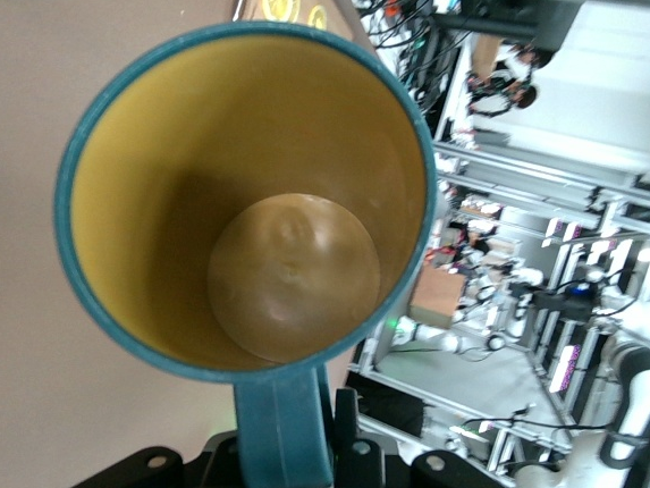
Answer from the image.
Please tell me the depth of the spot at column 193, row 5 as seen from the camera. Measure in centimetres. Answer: 46.0 centimetres
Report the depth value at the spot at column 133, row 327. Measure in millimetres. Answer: 89 millimetres
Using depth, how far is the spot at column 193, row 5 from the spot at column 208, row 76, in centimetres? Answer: 42.8 centimetres
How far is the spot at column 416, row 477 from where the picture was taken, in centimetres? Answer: 10.7 centimetres
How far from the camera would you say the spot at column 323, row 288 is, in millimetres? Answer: 171 millimetres
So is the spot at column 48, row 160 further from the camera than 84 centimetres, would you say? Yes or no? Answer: No
